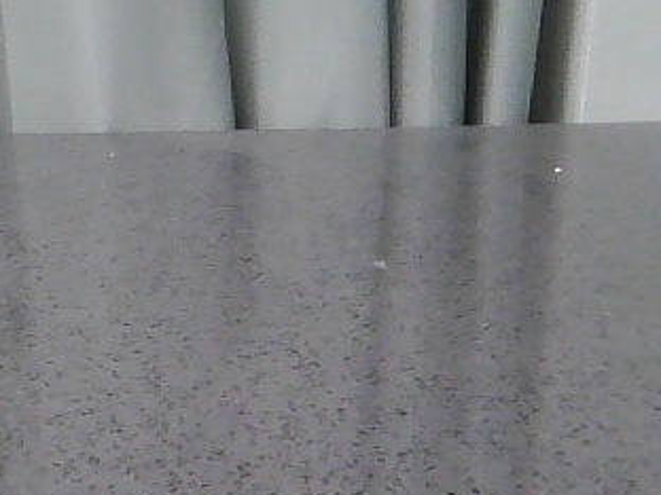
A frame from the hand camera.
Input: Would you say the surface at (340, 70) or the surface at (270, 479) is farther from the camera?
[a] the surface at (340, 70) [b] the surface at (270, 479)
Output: a
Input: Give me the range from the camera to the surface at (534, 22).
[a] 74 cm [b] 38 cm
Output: a
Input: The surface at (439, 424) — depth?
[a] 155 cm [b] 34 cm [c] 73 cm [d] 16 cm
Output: b
